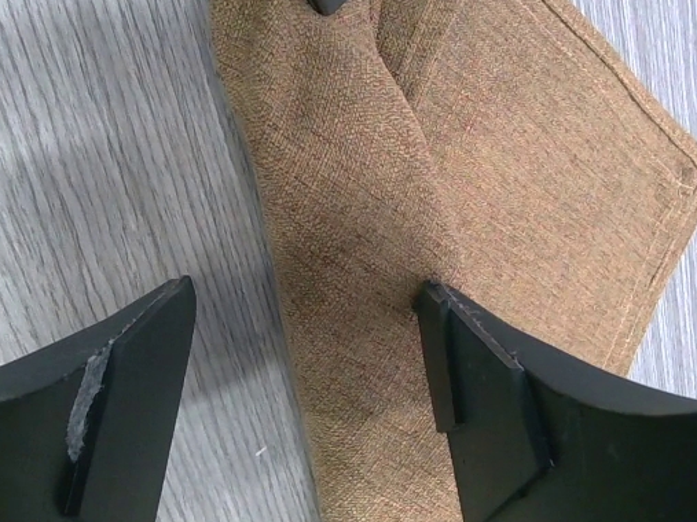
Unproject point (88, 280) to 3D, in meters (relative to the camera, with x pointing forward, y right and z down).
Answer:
(0.141, -0.070, 0.005)

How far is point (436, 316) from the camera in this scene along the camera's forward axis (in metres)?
0.139

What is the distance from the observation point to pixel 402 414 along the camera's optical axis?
0.166 m

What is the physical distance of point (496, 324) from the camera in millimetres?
112

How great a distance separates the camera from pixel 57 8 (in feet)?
0.418

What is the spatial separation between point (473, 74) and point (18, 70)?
0.474ft

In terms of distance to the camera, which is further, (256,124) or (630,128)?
(630,128)

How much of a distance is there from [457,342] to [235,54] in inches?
3.51

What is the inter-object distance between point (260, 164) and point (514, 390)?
85 mm

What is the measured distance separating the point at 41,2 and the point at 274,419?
0.136 metres

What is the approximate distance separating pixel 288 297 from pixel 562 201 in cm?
13.2

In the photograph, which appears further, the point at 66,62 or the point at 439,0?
the point at 439,0

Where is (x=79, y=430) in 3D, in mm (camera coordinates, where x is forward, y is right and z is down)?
(79, -40, 25)

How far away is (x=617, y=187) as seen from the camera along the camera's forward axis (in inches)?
9.33

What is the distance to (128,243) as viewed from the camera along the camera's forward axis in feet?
0.475

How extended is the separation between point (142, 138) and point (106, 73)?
1.9cm

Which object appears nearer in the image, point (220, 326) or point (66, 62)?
point (66, 62)

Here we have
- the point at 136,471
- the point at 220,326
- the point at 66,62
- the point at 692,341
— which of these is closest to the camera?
the point at 136,471

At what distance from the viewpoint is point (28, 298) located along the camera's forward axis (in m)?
0.135

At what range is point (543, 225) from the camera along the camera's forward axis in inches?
8.64

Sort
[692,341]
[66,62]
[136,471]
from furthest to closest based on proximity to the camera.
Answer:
[692,341], [66,62], [136,471]

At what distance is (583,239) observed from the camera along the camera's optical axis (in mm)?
231

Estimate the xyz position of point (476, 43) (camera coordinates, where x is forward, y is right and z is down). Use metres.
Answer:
(0.191, 0.046, -0.078)
